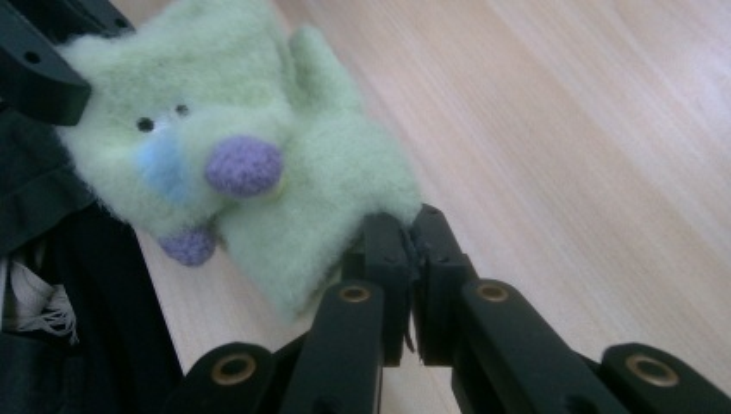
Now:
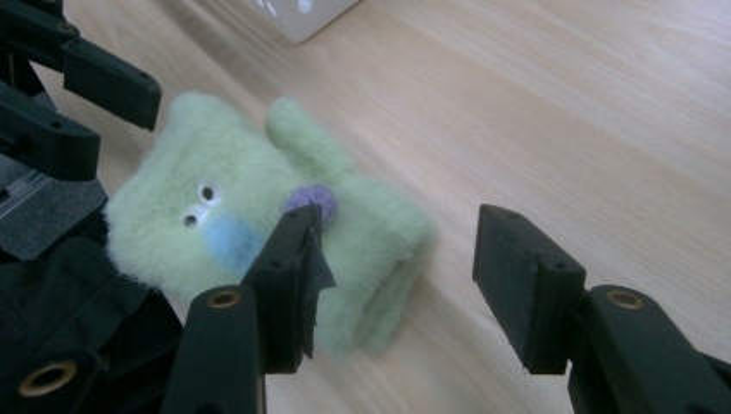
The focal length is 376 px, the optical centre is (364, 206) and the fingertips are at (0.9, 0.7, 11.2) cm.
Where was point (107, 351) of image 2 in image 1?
[44, 237]
